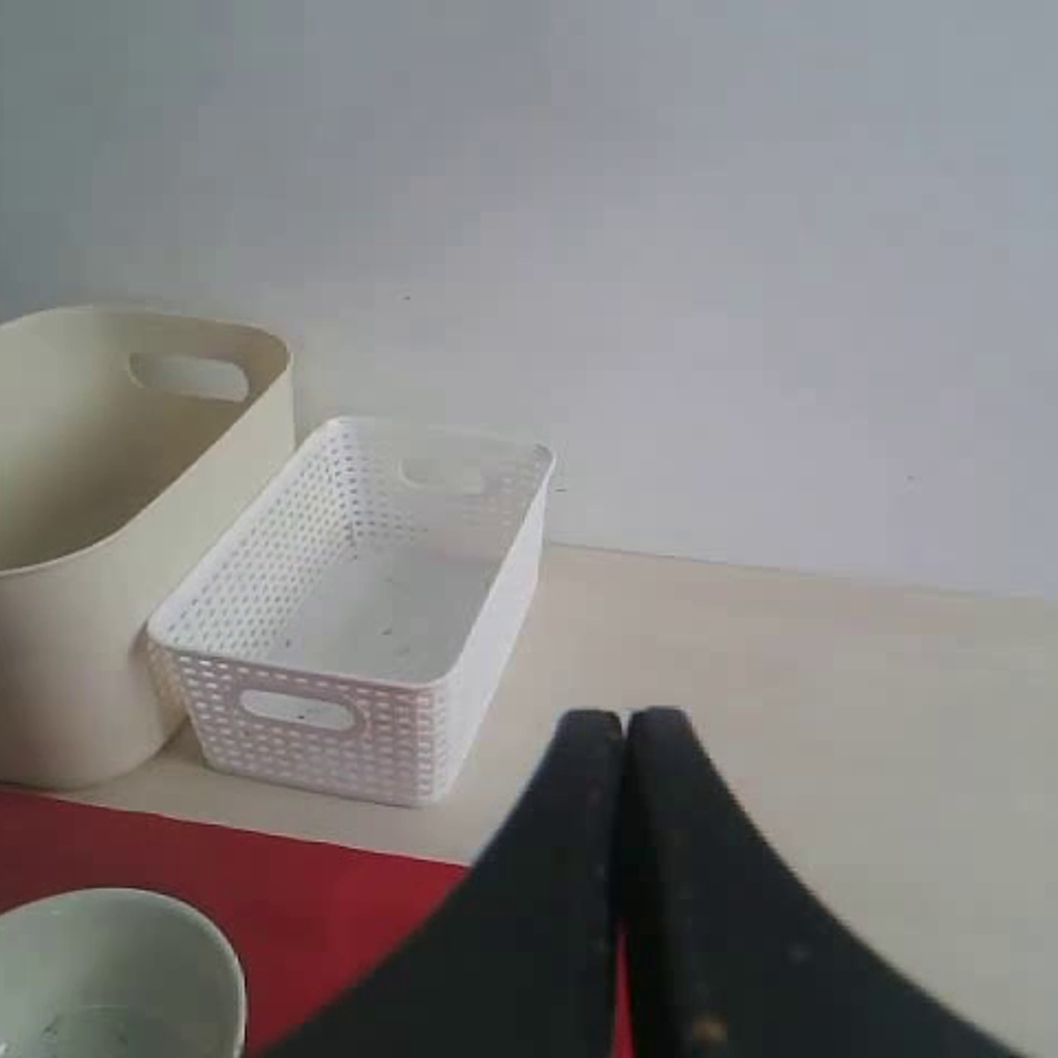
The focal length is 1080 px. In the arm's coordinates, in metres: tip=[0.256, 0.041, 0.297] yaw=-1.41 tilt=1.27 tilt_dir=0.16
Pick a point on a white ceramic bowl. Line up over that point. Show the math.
White ceramic bowl: at (95, 970)
Where the gripper would land: below the image
Offset right in the image ≈ -0.194 m
Offset up in the image ≈ 0.146 m
Image right, in the arm's axes = (cos(yaw), sin(yaw)) = (cos(-1.41), sin(-1.41)) = (0.160, -0.987)
Image up, in the arm's axes = (-sin(yaw), cos(yaw)) = (0.987, 0.160)
Move = offset right * image right + offset up * image up = -0.194 * (0.160, -0.987) + 0.146 * (0.987, 0.160) = (0.113, 0.215) m
Goal = tip + move = (0.256, 0.041) + (0.113, 0.215) = (0.369, 0.256) m
Distance to move = sqrt(0.113^2 + 0.215^2) = 0.243 m
Lined up before the move (within 0.02 m)? 0.243 >= 0.02, so no
